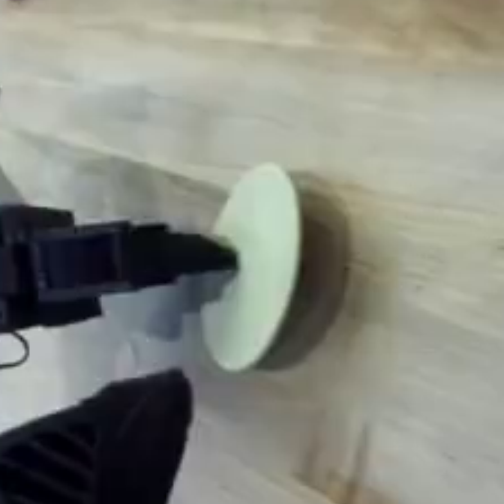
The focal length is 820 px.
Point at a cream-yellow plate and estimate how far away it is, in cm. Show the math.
Pixel: (259, 221)
Opposite edges: (241, 369), (265, 166)
Apparent size = √((265 − 241)² + (369 − 166)²) = 204 px
Physical size ≈ 11.4 cm
Depth = focal length × physical size ÷ apparent size = 820 × 11.4 ÷ 204 = 45.8 cm
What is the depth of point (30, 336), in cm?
62.5
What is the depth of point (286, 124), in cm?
47.8
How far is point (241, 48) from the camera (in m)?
0.515
